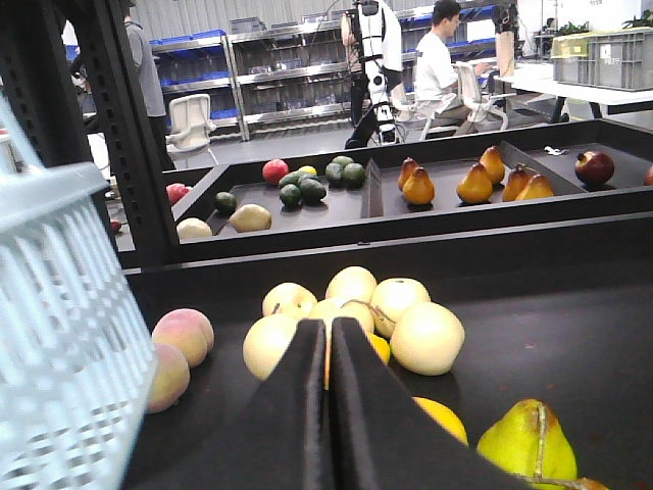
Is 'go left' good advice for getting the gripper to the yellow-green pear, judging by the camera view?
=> no
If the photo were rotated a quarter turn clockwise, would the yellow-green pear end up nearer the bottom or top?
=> bottom
